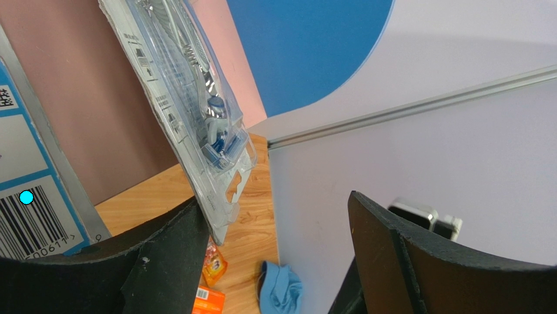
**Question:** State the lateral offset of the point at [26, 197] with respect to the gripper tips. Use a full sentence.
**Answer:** The horizontal offset in the image from the tool tip to the point at [26, 197] is 3.0 inches to the left.

